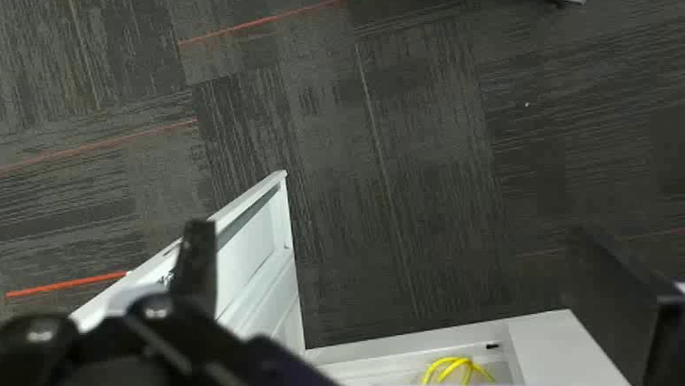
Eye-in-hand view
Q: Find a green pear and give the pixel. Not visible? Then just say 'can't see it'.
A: can't see it
